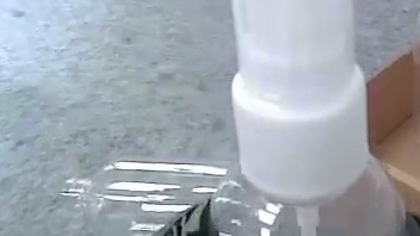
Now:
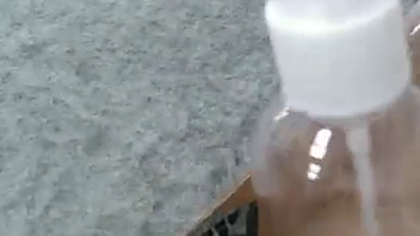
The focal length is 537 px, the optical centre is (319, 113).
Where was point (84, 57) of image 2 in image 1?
[201, 80]
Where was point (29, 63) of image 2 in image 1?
[166, 84]
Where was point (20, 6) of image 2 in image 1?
[154, 52]
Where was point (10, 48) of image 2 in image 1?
[152, 76]
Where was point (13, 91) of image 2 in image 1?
[159, 99]
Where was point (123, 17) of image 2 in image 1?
[220, 55]
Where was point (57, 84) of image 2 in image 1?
[187, 94]
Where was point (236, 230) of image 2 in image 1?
on the gripper
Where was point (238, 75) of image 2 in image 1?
hidden
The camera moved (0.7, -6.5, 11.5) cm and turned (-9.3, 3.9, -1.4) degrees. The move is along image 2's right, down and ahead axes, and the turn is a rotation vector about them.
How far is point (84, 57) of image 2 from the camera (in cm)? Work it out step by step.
Match in image 1: (201, 80)
Lens distortion: small
Corrected for the turn = (201, 80) rotated by (9.3, -3.9, 1.4) degrees = (161, -14)
Shift in x = 161 - 84 = 77 px
Pixels from centre = 161 - 319 = -158 px
Depth = (focal length × move right - pixels from centre × move ahead) / shift = (537 × 0.7 - (-158) × 11.5) / 77 = (375.9 - (-1817)) / 77 = 2192.9 / 77 = 28.5 cm
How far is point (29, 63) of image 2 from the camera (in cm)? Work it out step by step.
Match in image 1: (166, 84)
Lens distortion: small
Corrected for the turn = (166, 84) rotated by (9.3, -3.9, 1.4) degrees = (123, -11)
Shift in x = 123 - 29 = 94 px
Pixels from centre = 123 - 319 = -196 px
Depth = (focal length × move right - pixels from centre × move ahead) / shift = (537 × 0.7 - (-196) × 11.5) / 94 = (375.9 - (-2254)) / 94 = 2629.9 / 94 = 28.0 cm
